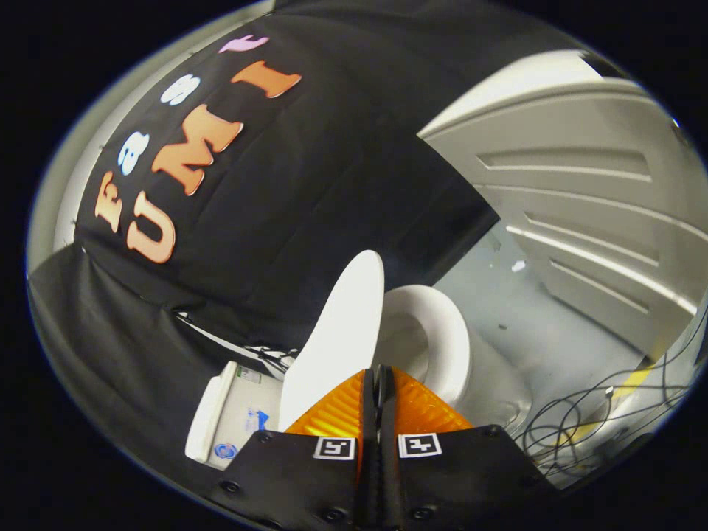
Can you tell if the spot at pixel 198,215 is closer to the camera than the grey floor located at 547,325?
Nope.
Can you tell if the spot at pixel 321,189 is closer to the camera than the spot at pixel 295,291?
Yep.
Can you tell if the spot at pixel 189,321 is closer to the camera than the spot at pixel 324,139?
Nope.
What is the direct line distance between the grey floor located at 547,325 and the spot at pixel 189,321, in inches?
Roughly 62.5in.
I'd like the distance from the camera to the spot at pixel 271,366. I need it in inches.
Roughly 50.7in.
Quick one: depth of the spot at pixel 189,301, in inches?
Roughly 45.9in.
